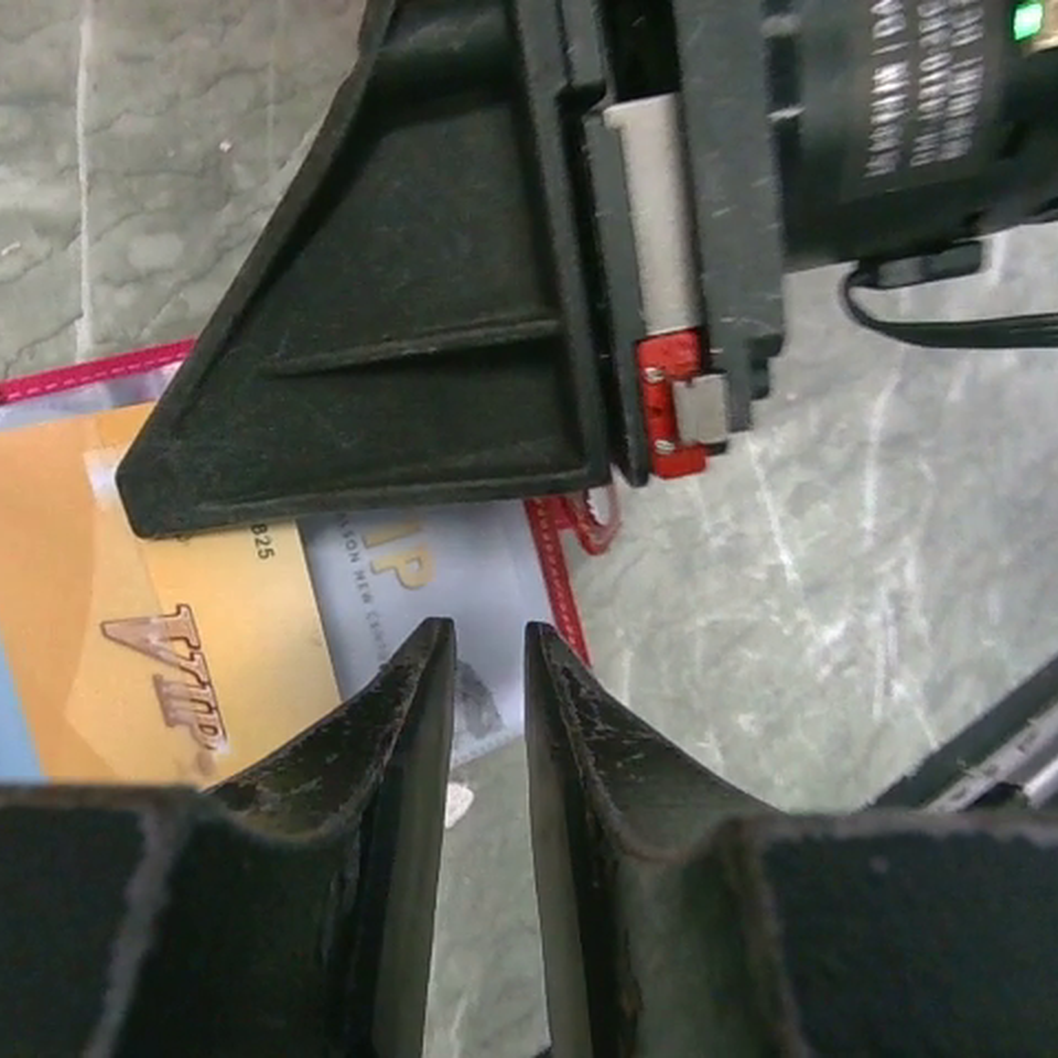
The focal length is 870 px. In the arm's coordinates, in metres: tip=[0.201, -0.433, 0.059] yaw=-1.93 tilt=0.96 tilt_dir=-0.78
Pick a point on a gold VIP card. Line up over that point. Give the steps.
Gold VIP card: pixel (168, 660)
Spot straight below the gripper: (443, 628)
Gap right in the image ≈ -0.050 m
Gap up in the image ≈ -0.004 m
Image right, in the arm's axes = (cos(yaw), sin(yaw)) = (cos(-1.93), sin(-1.93)) = (-0.352, -0.936)
Image up, in the arm's axes = (-sin(yaw), cos(yaw)) = (0.936, -0.352)
Move = gap right · image right + gap up · image up = -0.050 · (-0.352, -0.936) + (-0.004) · (0.936, -0.352) = (0.014, 0.048) m
Target = tip + move = (0.201, -0.433) + (0.014, 0.048) = (0.215, -0.385) m
Length of the move = √(0.014² + 0.048²) = 0.050 m
Already lined up (within 0.02 m)? 0.050 ≥ 0.02, so no
